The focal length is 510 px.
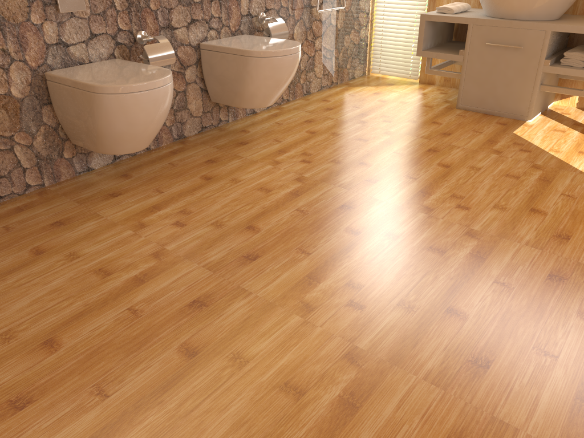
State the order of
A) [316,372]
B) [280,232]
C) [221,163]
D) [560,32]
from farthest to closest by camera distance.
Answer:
[560,32] > [221,163] > [280,232] > [316,372]

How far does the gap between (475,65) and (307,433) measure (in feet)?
9.03

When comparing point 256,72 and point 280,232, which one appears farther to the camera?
point 256,72

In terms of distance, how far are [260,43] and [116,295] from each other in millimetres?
1662

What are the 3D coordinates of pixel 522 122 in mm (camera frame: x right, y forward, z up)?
(1423, 3119, 596)

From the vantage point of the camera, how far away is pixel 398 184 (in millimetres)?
2339

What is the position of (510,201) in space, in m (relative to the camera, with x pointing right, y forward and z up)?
(0.94, 2.18, 0.08)

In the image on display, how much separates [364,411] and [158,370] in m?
0.54

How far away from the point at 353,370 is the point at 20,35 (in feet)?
6.05

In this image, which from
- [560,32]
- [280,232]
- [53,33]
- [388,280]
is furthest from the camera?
[560,32]

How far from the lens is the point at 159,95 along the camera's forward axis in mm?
2049

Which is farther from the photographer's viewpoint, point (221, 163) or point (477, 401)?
point (221, 163)

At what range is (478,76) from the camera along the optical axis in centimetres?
321

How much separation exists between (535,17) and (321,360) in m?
2.60

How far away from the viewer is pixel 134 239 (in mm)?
1927

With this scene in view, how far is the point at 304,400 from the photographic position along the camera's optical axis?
4.07 feet

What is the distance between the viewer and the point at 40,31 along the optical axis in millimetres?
2101

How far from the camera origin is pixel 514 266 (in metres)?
1.74

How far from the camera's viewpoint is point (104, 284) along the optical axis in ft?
5.49

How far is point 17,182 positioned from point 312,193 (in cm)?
129

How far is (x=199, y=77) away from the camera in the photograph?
2832mm

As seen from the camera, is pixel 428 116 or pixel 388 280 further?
pixel 428 116

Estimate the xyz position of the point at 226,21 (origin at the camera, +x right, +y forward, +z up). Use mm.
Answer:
(-373, 2865, 1119)
